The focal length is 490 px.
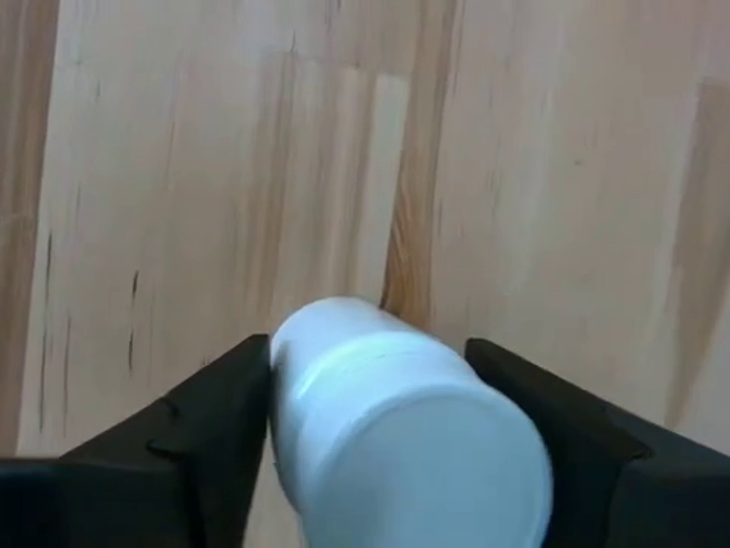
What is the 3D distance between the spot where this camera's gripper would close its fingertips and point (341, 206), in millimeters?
45

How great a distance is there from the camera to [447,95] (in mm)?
138

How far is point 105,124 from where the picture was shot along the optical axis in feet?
0.38

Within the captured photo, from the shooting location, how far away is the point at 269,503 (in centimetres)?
13.3

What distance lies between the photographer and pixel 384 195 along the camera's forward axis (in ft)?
0.44

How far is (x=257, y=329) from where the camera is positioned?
5.05 inches

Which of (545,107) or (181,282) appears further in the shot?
(545,107)

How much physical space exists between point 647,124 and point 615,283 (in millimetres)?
50

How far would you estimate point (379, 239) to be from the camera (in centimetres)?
13.6

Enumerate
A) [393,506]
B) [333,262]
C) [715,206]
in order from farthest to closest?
1. [715,206]
2. [333,262]
3. [393,506]

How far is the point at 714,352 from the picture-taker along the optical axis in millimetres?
171

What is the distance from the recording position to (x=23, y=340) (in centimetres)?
11.3

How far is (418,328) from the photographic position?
141 millimetres

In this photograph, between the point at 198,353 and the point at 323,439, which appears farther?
the point at 198,353

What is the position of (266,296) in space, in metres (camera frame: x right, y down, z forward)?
(-0.026, 0.006, 0.128)

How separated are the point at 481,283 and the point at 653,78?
8.3cm

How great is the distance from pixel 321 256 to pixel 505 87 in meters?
0.07

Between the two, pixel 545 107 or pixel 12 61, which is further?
pixel 545 107

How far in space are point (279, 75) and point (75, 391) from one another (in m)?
0.10

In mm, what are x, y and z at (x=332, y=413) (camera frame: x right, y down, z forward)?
(-5, 20, 69)

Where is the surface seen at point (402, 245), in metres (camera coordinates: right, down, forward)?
(0.010, -0.008, 0.138)

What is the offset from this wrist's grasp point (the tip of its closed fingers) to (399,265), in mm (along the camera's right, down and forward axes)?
(7, -22, 28)

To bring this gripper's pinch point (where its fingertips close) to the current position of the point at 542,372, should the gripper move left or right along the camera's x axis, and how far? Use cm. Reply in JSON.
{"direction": "right", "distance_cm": 2.9}

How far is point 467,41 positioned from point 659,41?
0.208ft

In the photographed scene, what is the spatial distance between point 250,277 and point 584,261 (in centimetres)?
10.0

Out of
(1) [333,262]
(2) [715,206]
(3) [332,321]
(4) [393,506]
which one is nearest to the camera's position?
(4) [393,506]

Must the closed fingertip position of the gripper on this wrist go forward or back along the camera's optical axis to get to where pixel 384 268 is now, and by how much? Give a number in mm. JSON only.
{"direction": "forward", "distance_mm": 27}
